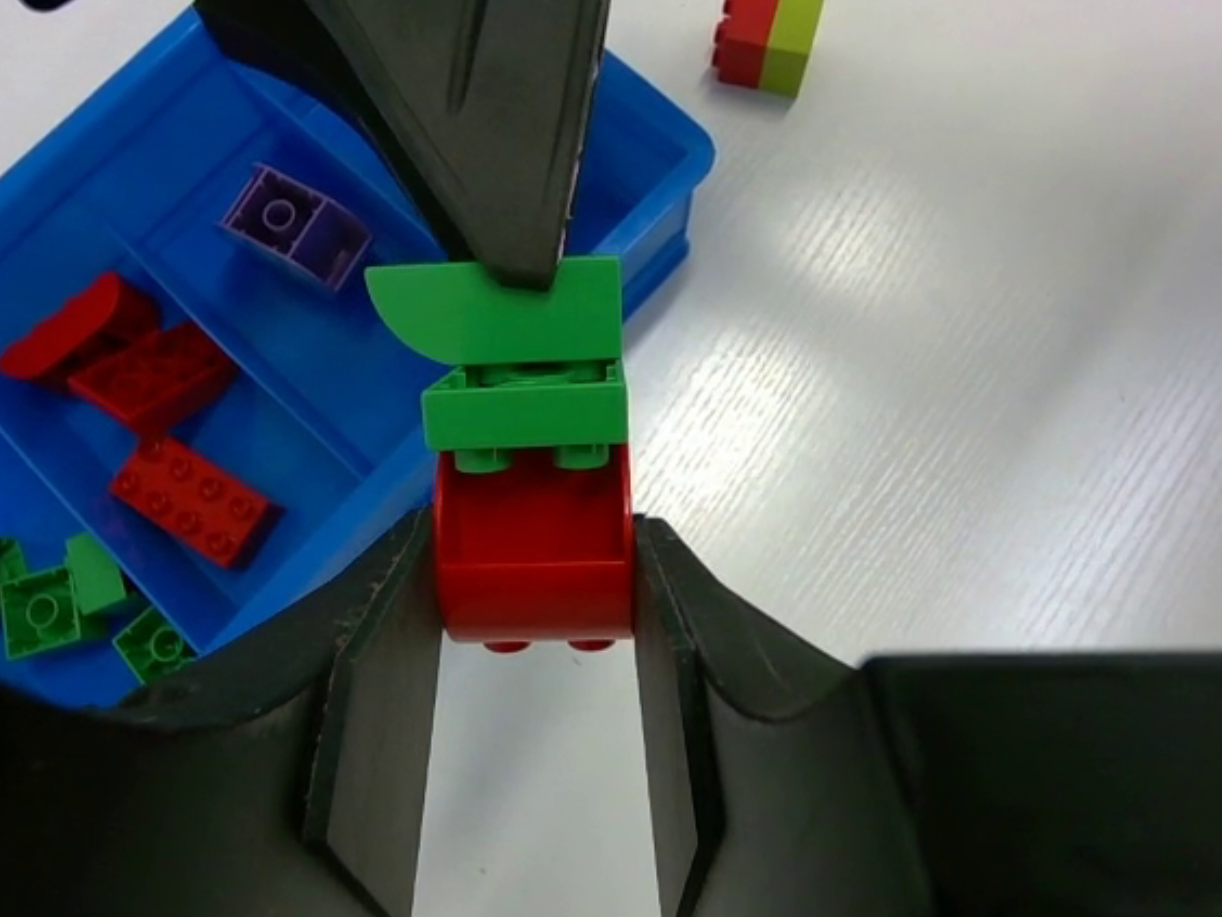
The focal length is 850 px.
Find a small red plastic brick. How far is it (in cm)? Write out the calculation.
Pixel: (167, 482)
Opposite edges: (131, 457), (259, 543)
Size in the image = sqrt((259 - 131)**2 + (543 - 457)**2) = 154 px
Real size ~ 6.6 cm
Distance = focal length * real size / size in the image = 850 * 6.6 / 154 = 36.4 cm
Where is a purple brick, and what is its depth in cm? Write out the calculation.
Pixel: (313, 233)
Opposite edges: (279, 260), (319, 193)
Size in the image = sqrt((319 - 279)**2 + (260 - 193)**2) = 78 px
Real size ~ 3.3 cm
Distance = focal length * real size / size in the image = 850 * 3.3 / 78 = 36.0 cm
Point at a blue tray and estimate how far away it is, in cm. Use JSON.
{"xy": [133, 178], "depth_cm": 34.9}
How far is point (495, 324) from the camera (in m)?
0.16
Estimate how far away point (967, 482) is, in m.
0.35
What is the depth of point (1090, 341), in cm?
35.7
